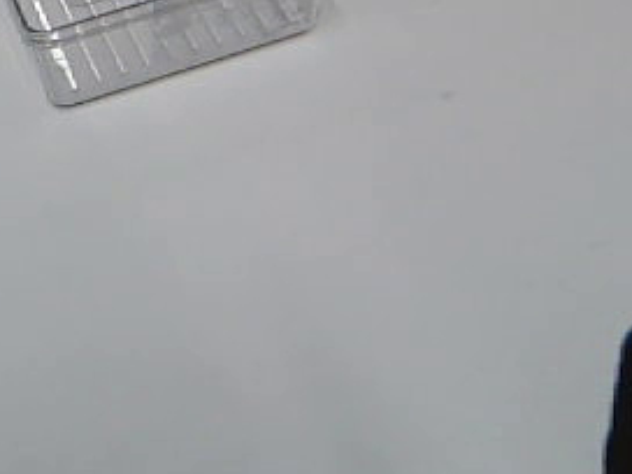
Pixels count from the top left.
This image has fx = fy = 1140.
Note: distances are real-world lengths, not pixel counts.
The estimated distance from point (x=472, y=291) to point (x=349, y=177) is 65 mm.
The estimated depth of point (x=398, y=284) from the camera is 426 mm.
Of point (x=472, y=291) and point (x=614, y=77), the one in front from the camera's view is point (x=472, y=291).
In this image, the depth of point (x=386, y=268) is roughly 430 mm.
Point (x=512, y=345) appears at a camera distance of 415 mm.
Measured from the camera, point (x=349, y=177) is 453 mm away.
The Euclidean distance from point (x=512, y=345) to point (x=168, y=168) measures 145 mm.
